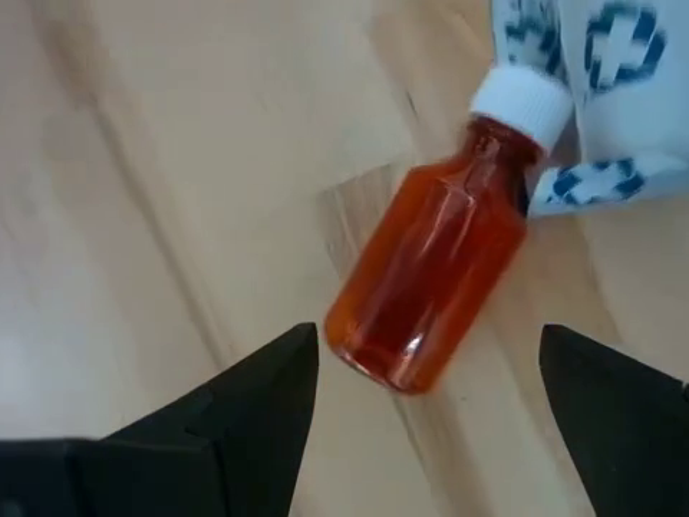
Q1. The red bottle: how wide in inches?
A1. 1.6

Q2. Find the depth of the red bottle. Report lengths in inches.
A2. 5.5

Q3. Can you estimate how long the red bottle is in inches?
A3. 4.0

